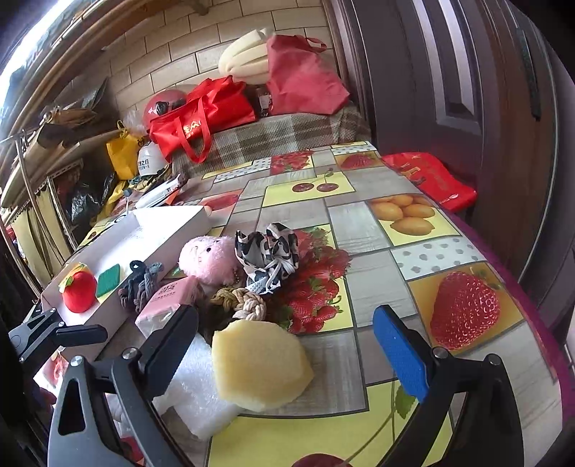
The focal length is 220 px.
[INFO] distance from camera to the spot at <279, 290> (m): 0.213
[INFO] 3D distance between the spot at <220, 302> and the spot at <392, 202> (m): 0.265
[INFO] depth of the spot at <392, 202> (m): 0.294
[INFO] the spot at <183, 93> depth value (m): 0.745
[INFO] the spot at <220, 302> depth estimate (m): 0.183
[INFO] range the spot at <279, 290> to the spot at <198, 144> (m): 0.697
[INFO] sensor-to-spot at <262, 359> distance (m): 0.120
